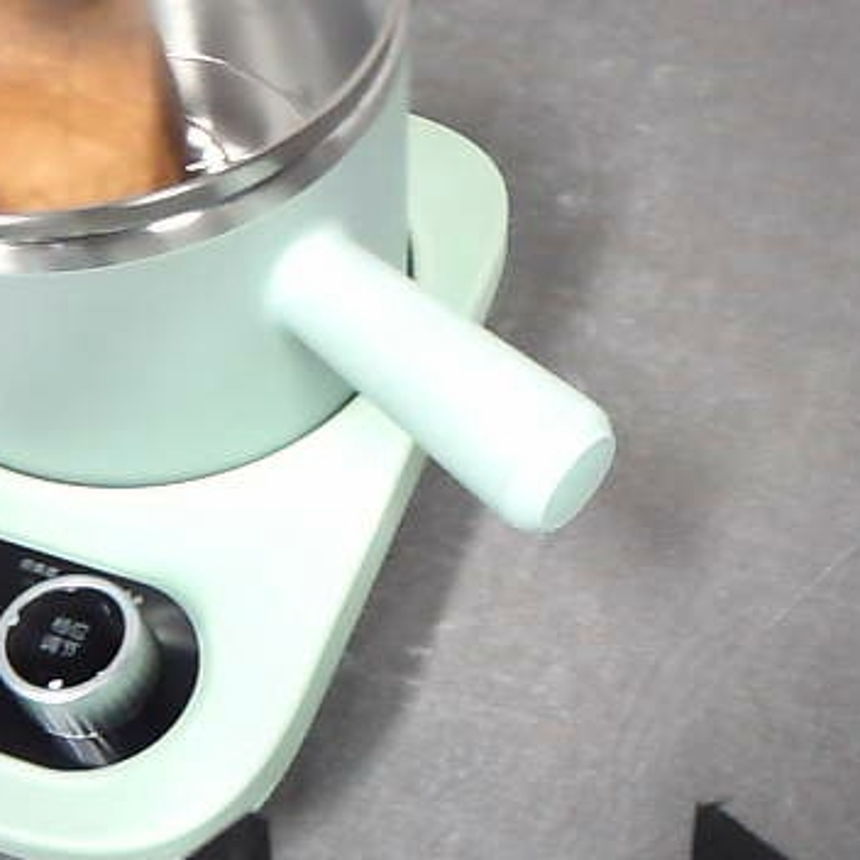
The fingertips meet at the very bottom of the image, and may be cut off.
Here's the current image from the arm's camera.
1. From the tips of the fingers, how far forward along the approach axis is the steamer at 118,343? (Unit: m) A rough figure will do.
0.15
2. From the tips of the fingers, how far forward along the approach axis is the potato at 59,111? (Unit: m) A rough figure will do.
0.16
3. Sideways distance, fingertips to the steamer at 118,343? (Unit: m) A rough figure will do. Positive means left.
0.08
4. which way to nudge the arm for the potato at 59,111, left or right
left
